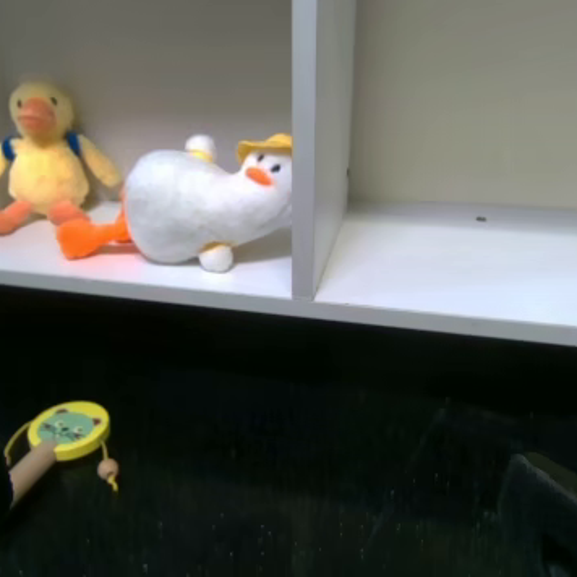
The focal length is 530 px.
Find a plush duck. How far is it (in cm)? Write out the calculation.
Location: (201, 209)
Edges: (174, 151), (176, 262)
Size in pixels = √((176 - 174)² + (262 - 151)²) = 111 px
Real size ≈ 7.3 cm
Depth = focal length × real size / size in pixels = 530 × 7.3 / 111 = 34.9 cm
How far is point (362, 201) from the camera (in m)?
0.481
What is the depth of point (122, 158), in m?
0.493
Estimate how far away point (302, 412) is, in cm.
36.3
